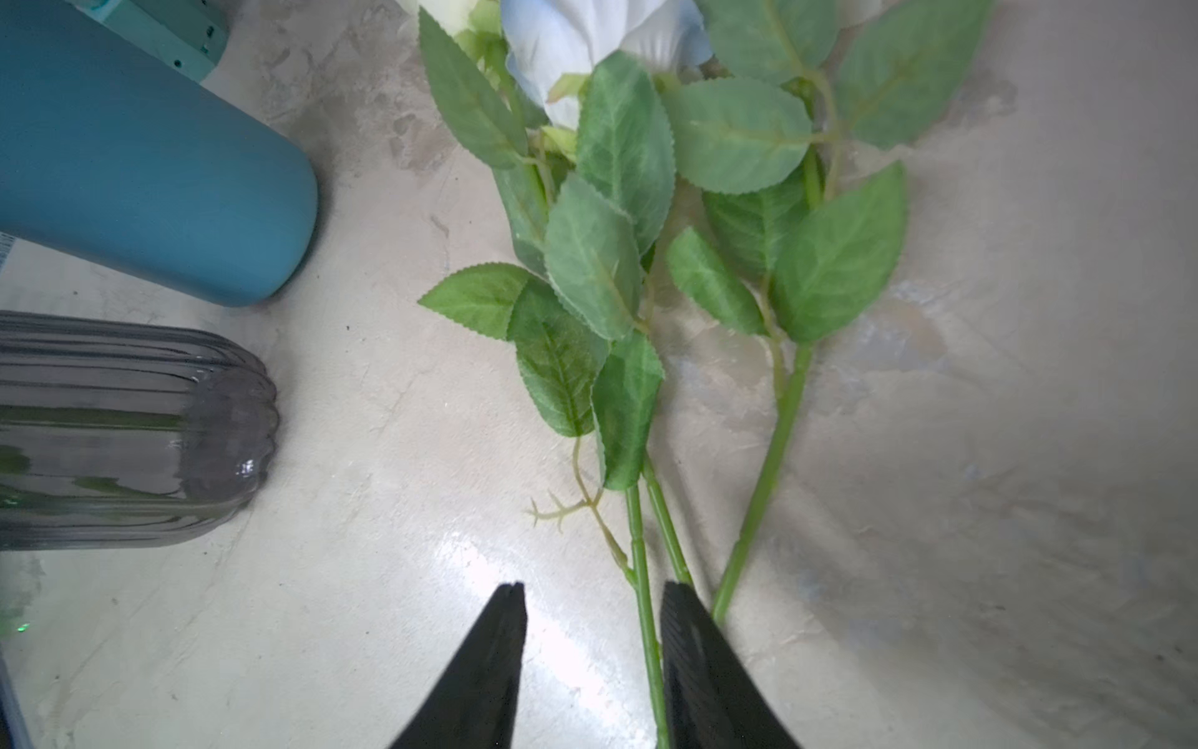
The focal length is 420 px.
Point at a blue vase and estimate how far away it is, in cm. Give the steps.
Location: (147, 180)
Edge pixels: (106, 265), (171, 70)
Size in the image = sqrt((171 - 106)^2 + (265 - 70)^2) = 206 px
Real size ≈ 8.9 cm
Depth = focal length * real size / size in the image = 420 * 8.9 / 206 = 18.1 cm
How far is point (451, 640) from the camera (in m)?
0.178
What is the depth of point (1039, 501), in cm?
12.4
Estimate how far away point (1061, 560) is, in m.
0.120
